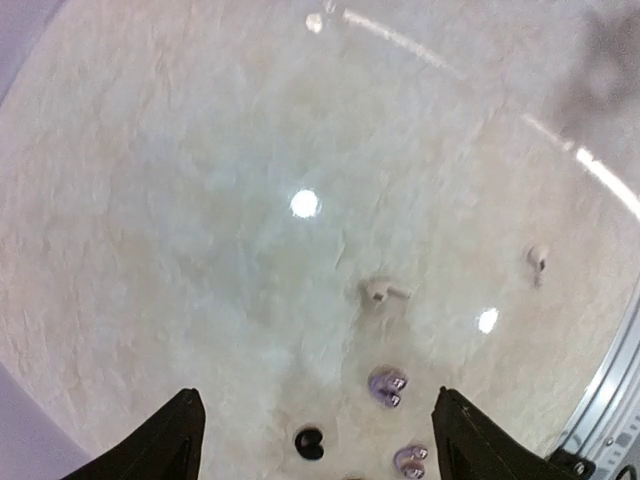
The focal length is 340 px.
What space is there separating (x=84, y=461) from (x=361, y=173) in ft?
1.343

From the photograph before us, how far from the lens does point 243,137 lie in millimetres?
248

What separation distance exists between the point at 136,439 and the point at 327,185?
0.673 ft

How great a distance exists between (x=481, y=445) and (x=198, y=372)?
23.0 centimetres

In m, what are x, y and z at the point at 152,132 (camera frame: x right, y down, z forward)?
(-0.138, -0.086, 0.254)

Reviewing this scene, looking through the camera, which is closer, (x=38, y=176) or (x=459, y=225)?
(x=459, y=225)

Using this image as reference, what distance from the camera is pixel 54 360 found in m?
0.252

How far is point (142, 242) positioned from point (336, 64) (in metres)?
0.210

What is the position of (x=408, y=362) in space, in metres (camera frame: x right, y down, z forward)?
(0.067, 0.093, 0.233)

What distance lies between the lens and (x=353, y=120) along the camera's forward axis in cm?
24.4

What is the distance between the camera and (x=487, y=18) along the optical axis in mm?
241

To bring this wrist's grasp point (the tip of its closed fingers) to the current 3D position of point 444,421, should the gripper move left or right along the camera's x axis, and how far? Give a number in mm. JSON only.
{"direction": "right", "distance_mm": 38}

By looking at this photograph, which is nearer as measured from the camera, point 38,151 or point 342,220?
point 342,220

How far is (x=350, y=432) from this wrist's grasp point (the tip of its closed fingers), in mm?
174

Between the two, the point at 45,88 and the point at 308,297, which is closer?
the point at 308,297

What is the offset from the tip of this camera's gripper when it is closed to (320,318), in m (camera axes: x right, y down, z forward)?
(0.002, 0.006, 0.146)

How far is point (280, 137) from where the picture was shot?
0.246 metres

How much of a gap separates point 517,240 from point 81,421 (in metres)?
0.429

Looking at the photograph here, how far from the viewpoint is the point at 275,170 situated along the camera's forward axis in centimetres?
24.6

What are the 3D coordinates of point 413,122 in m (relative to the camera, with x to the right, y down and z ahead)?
(0.073, -0.086, 0.241)

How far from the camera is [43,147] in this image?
0.860 feet

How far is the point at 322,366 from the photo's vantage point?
0.237 metres

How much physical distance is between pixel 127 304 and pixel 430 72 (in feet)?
1.020

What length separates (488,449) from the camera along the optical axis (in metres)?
0.060

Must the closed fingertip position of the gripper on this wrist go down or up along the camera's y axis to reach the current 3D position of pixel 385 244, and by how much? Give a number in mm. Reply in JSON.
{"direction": "up", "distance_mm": 46}
